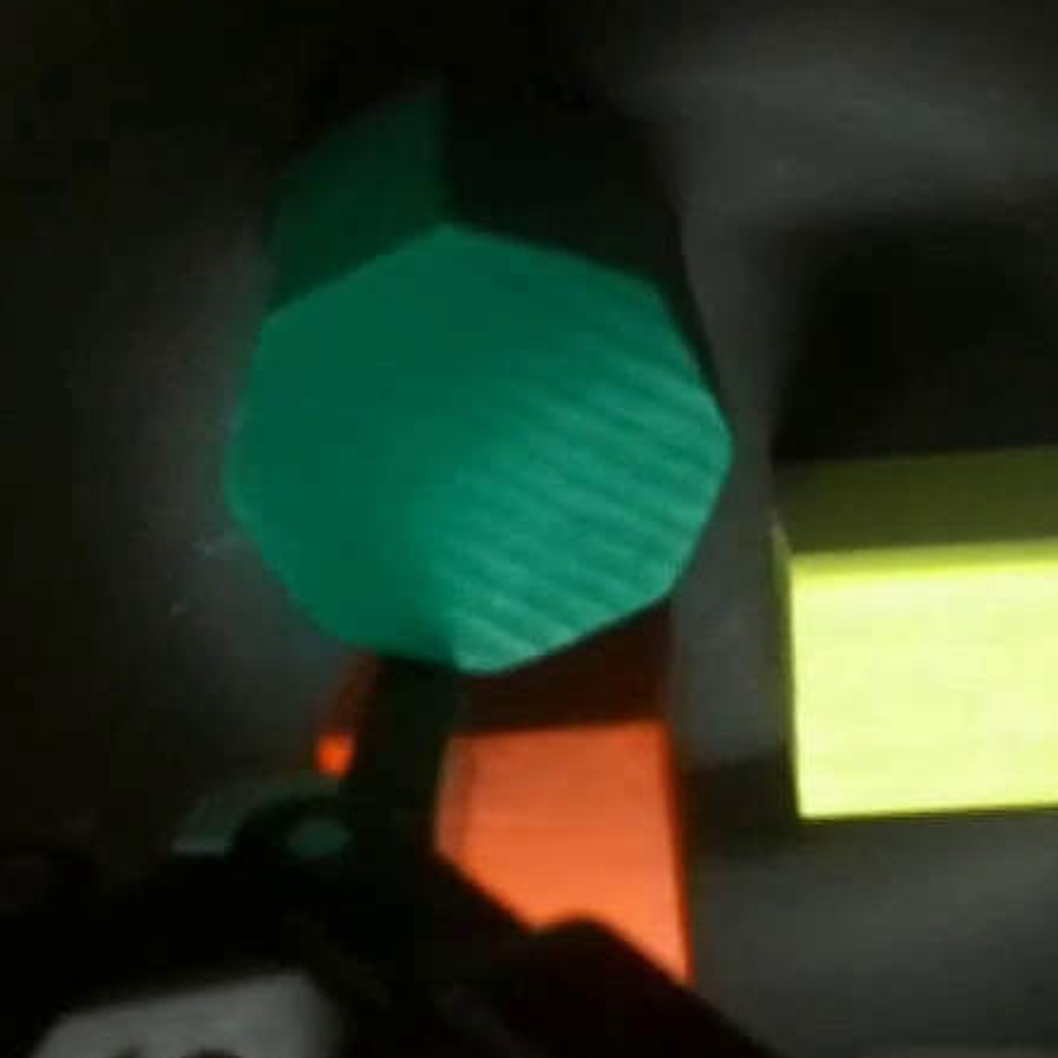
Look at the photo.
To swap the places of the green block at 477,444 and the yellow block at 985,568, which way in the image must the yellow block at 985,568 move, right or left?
Left
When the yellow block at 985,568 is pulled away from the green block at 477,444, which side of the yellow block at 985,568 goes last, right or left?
Left
